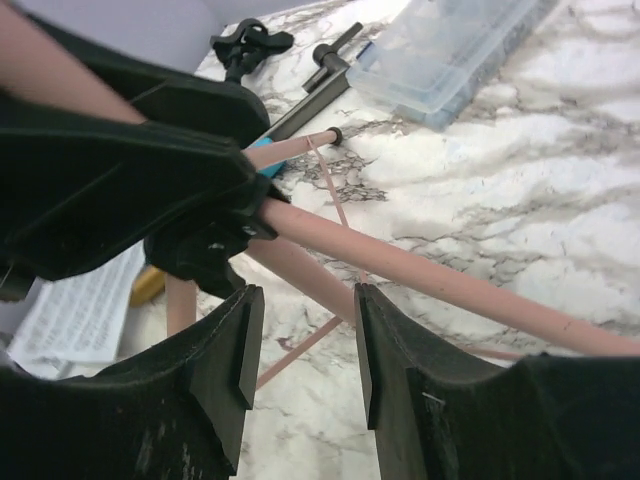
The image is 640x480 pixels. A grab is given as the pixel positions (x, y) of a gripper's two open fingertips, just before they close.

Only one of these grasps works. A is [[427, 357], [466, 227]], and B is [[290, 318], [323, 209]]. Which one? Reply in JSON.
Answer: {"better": "A", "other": "off_balance"}

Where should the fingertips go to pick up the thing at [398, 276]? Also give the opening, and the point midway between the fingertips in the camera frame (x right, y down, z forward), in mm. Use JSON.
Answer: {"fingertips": [[434, 329], [454, 247]], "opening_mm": 35, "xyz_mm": [48, 17, 155]}

